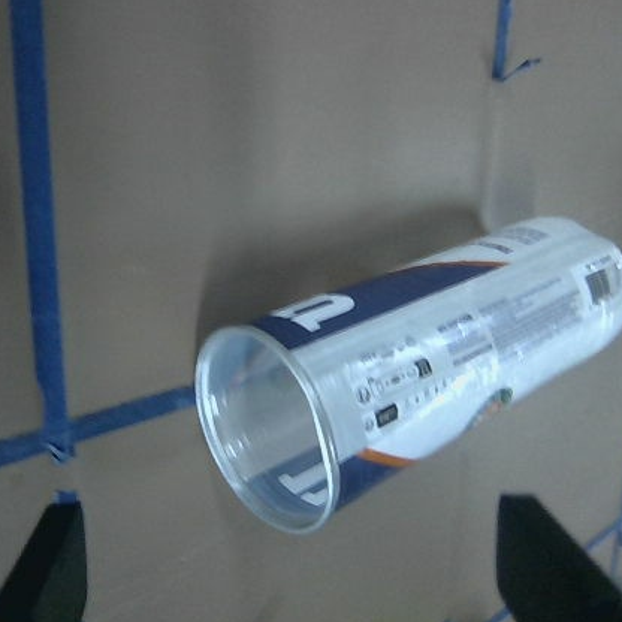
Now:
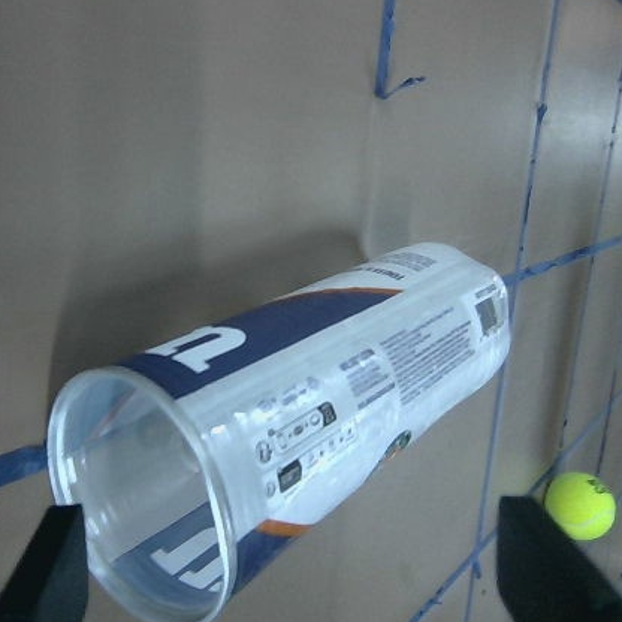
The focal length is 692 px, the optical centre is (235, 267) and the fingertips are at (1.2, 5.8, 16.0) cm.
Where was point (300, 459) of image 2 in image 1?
[396, 403]
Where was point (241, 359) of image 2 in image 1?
[349, 321]
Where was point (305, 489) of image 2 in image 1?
[402, 428]
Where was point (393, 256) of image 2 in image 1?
[508, 231]
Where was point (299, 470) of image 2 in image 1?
[396, 412]
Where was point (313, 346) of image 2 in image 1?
[414, 311]
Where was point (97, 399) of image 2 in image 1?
[234, 352]
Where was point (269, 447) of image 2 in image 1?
[368, 392]
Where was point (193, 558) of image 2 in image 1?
[313, 483]
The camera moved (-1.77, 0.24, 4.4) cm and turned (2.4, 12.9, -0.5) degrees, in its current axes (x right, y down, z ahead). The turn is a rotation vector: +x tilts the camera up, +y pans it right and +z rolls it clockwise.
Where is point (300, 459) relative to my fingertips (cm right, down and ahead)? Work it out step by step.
In image 1: (396, 403)
Lens distortion: small
With the camera's turn undone = (396, 403) rotated by (-2.4, -12.9, 0.5) degrees = (237, 430)
Shift in x = 237 − 300 = -63 px
Pixels from centre = 237 − 235 = 2 px
Depth = (focal length × move right − pixels from centre × move ahead) ÷ shift = (692 × (-1.77) − 2 × 4.4) ÷ (-63) = (-1224.84 − 8.8) ÷ (-63) = -1233.64 ÷ (-63) = 19.6 cm
Right of the camera = (x − centre x) × depth ÷ focal length = (300 − 235) × 19.6 ÷ 692 = 1.8 cm
Down from the camera = (y − centre y) × depth ÷ focal length = (459 − 267) × 19.6 ÷ 692 = 5.4 cm
From the fingertips = (right, down, depth) − fingertips = (1.8, 5.4, 19.6) − (1.2, 5.8, 16.0) = (0.6, -0.4, 3.6) cm
Would closing now pinch that exact spot? no
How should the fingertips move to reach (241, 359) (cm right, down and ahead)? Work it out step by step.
In image 1: (349, 321)
Lens distortion: small
With the camera's turn undone = (349, 321) rotated by (-2.4, -12.9, 0.5) degrees = (192, 350)
Shift in x = 192 − 241 = -49 px
Pixels from centre = 192 − 235 = -43 px
Depth = (focal length × move right − pixels from centre × move ahead) ÷ shift = (692 × (-1.77) − (-43) × 4.4) ÷ (-49) = (-1224.84 − (-189.2)) ÷ (-49) = -1035.64 ÷ (-49) = 21.1 cm
Right of the camera = (x − centre x) × depth ÷ focal length = (241 − 235) × 21.1 ÷ 692 = 0.2 cm
Down from the camera = (y − centre y) × depth ÷ focal length = (359 − 267) × 21.1 ÷ 692 = 2.8 cm
From the fingertips = (right, down, depth) − fingertips = (0.2, 2.8, 21.1) − (1.2, 5.8, 16.0) = (-1.0, -3.0, 5.1) cm
Would closing now pinch that exact spot? no
